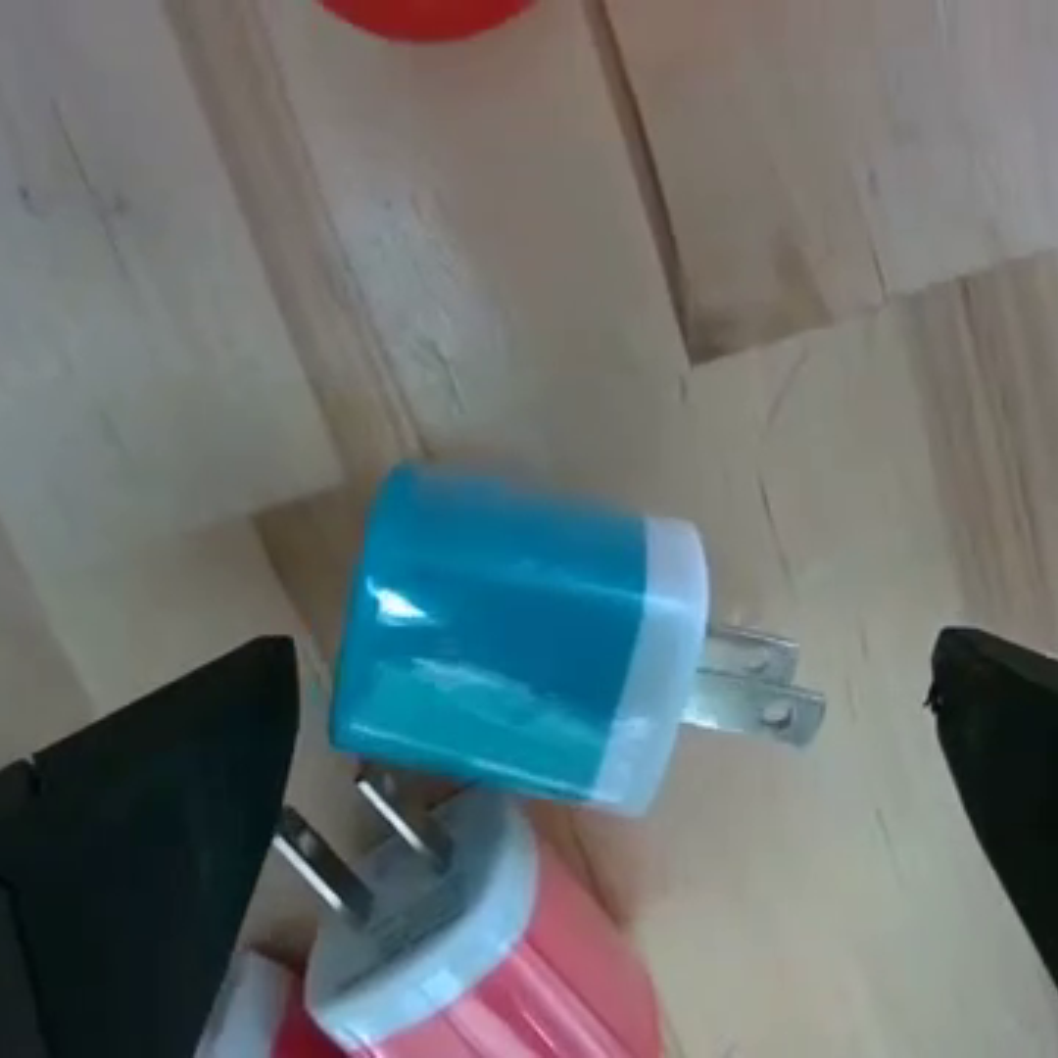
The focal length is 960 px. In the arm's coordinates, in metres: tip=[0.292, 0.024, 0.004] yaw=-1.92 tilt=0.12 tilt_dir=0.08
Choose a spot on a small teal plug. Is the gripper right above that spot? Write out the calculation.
Small teal plug: pixel (506, 683)
Spot straight below the gripper: (642, 691)
Error right in the picture ≈ -0.013 m
Error up in the picture ≈ 0.005 m
Picture right, in the arm's axes = (cos(yaw), sin(yaw)) = (cos(-1.92), sin(-1.92)) = (-0.342, -0.940)
Picture up, in the arm's axes = (-sin(yaw), cos(yaw)) = (0.940, -0.342)
Move = error right × picture right + error up × picture up = -0.013 × (-0.342, -0.940) + 0.005 × (0.940, -0.342) = (0.009, 0.011) m
New position = tip + move = (0.292, 0.024) + (0.009, 0.011) = (0.301, 0.035) m
Distance to move = √(0.009² + 0.011²) = 0.014 m
Lined up (within 0.02 m)? 0.014 < 0.02, so yes
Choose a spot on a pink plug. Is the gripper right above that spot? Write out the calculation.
Pink plug: pixel (465, 985)
Spot straight below the gripper: (642, 691)
Error right in the picture ≈ -0.018 m
Error up in the picture ≈ -0.031 m
Picture right, in the arm's axes = (cos(yaw), sin(yaw)) = (cos(-1.92), sin(-1.92)) = (-0.342, -0.940)
Picture up, in the arm's axes = (-sin(yaw), cos(yaw)) = (0.940, -0.342)
Move = error right × picture right + error up × picture up = -0.018 × (-0.342, -0.940) + (-0.031) × (0.940, -0.342) = (-0.023, 0.028) m
New position = tip + move = (0.292, 0.024) + (-0.023, 0.028) = (0.269, 0.052) m
Distance to move = √((-0.023)² + 0.028²) = 0.036 m
Lined up (within 0.02 m)? 0.036 ≥ 0.02, so no
